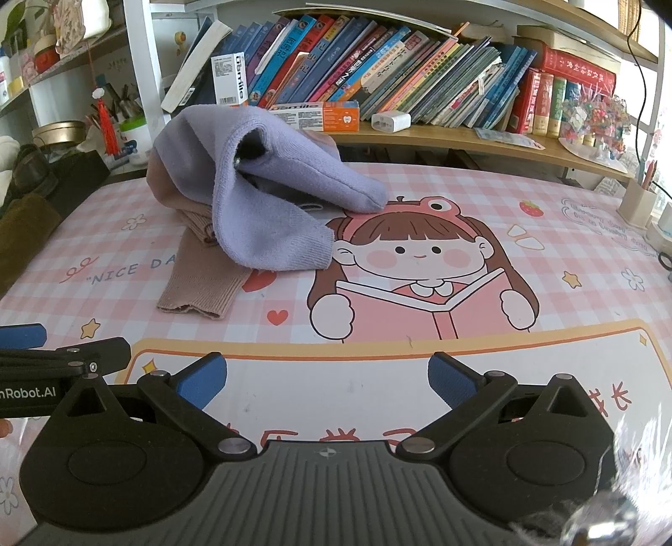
Judging from the image, how far is point (423, 134) from the pink checked table mat at (525, 202) in inches? Answer in a sentence. Answer: The real-world distance between point (423, 134) and the pink checked table mat at (525, 202) is approximately 7.5 inches.
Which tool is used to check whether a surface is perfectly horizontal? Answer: A spirit level
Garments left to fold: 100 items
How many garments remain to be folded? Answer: 100 items
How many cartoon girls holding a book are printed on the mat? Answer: There is one cartoon girl holding a book.
How far from the lilac knit garment at (261, 202) is the spot at (202, 277) in inches? Answer in a sentence. Answer: The estimated distance from the lilac knit garment at (261, 202) to the spot at (202, 277) is 3.5 inches.
Find the depth of the spot at (202, 277). Answer in inches. Answer in a sentence. Answer: From the viewpoint of this photo, the spot at (202, 277) is 10.7 inches away.
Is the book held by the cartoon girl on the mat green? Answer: No, the book held by the cartoon girl is pink.
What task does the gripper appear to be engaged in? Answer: It appears to be preparing to pick up or fold the knit clothing lying on the desk.
What depth does the camera see point (590, 274) at in inches? Answer in a sentence. Answer: Point (590, 274) appears at a camera distance of 10.2 inches.
